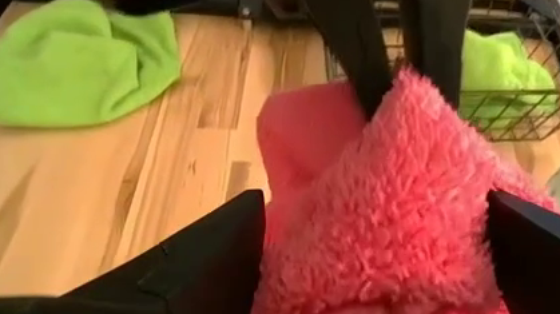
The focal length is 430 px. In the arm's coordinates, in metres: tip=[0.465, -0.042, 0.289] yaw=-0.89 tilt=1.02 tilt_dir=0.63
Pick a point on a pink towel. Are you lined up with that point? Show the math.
Pink towel: pixel (377, 301)
Spot straight below the gripper: (379, 205)
Error right in the picture ≈ -0.002 m
Error up in the picture ≈ -0.024 m
Picture right, in the arm's axes = (cos(yaw), sin(yaw)) = (cos(-0.89), sin(-0.89)) = (0.629, -0.777)
Picture up, in the arm's axes = (-sin(yaw), cos(yaw)) = (0.777, 0.629)
Move = error right · picture right + error up · picture up = -0.002 · (0.629, -0.777) + (-0.024) · (0.777, 0.629) = (-0.020, -0.014) m
Goal = tip + move = (0.465, -0.042) + (-0.020, -0.014) = (0.445, -0.056) m
Distance to move = √((-0.020)² + (-0.014)²) = 0.024 m
Lined up (within 0.02 m)? 0.024 ≥ 0.02, so no
